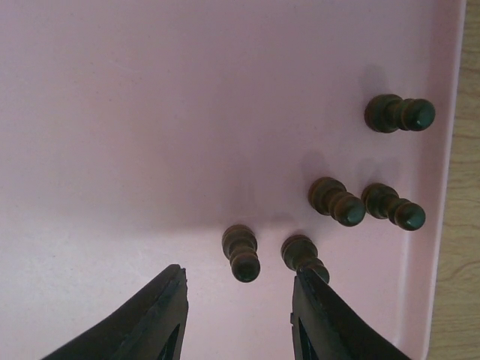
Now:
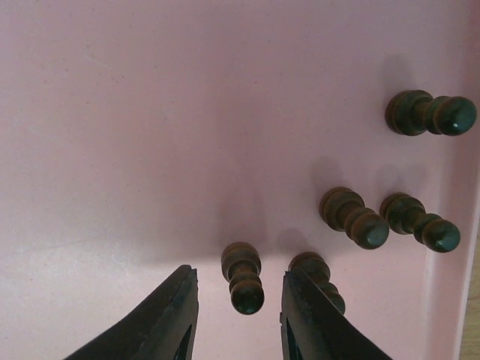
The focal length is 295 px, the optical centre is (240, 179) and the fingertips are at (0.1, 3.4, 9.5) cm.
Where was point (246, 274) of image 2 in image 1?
[244, 249]
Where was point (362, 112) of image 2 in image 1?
[345, 112]
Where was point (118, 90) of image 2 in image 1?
[136, 90]
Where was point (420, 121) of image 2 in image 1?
[392, 119]
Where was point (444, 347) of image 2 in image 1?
[418, 320]
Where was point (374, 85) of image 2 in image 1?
[354, 90]
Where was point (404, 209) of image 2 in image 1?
[380, 196]
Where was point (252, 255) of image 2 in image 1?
[249, 235]
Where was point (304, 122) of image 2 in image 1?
[295, 120]
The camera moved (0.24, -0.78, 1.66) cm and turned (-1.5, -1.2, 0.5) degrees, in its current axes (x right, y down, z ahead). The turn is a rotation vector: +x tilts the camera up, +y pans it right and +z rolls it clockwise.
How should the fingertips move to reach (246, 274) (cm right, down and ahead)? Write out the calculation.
In image 1: (244, 249)
Lens distortion: small
With the camera's turn undone = (244, 249) rotated by (1.5, 1.2, -0.5) degrees = (251, 241)
Shift in y = 241 - 274 = -33 px
Pixels from centre = 241 - 179 = 62 px
Depth = (focal length · move down - pixels from centre · move ahead) / shift = (295 · (-0.78) - 62 · 1.66) / (-33) = (-230.1 - 102.92) / (-33) = -333.02 / (-33) = 10.1 cm
Right of the camera = (x - centre x) · depth / focal length = (246 - 240) · 10.1 / 295 = 0.2 cm
Down from the camera = (y - centre y) · depth / focal length = (274 - 179) · 10.1 / 295 = 3.3 cm
Offset = (right, down, depth) - fingertips = (0.2, 3.3, 10.1) - (0.1, 3.4, 9.5) = (0.1, -0.1, 0.6) cm
Between the fingers? maybe
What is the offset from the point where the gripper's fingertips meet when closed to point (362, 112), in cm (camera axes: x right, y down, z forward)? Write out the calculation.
In image 1: (345, 112)
Lens distortion: small
With the camera's turn undone = (345, 112) rotated by (1.5, 1.2, -0.5) degrees = (352, 102)
Shift in x = 352 - 362 = -10 px
Pixels from centre = 352 - 240 = 112 px
Depth = (focal length · move right - pixels from centre · move ahead) / shift = (295 · 0.24 - 112 · 1.66) / (-10) = (70.8 - 185.92) / (-10) = -115.12 / (-10) = 11.5 cm
Right of the camera = (x - centre x) · depth / focal length = (362 - 240) · 11.5 / 295 = 4.8 cm
Down from the camera = (y - centre y) · depth / focal length = (112 - 179) · 11.5 / 295 = -2.6 cm
Offset = (right, down, depth) - fingertips = (4.8, -2.6, 11.5) - (0.1, 3.4, 9.5) = (4.7, -6.0, 2.0) cm
Between the fingers? no
